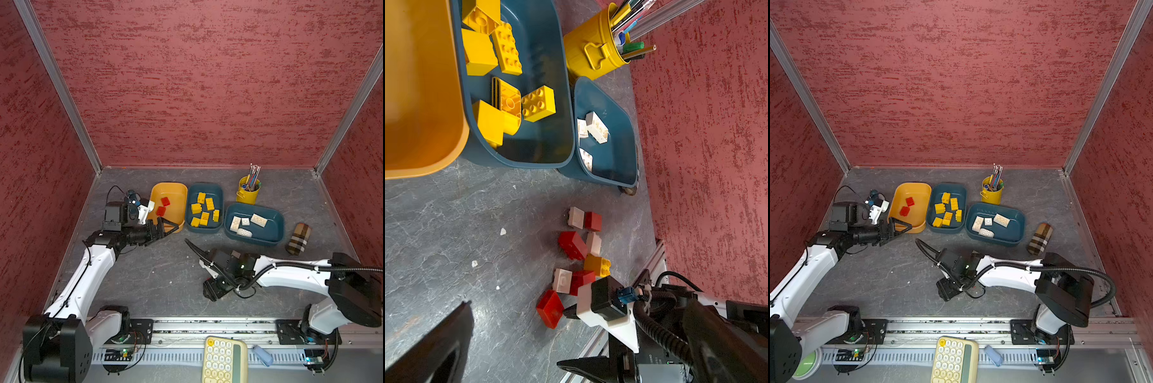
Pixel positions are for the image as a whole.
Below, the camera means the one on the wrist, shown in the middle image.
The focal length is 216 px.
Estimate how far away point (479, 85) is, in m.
0.269
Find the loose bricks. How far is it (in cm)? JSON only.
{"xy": [575, 247], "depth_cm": 35.1}
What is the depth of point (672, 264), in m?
0.835
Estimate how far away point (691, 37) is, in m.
0.694
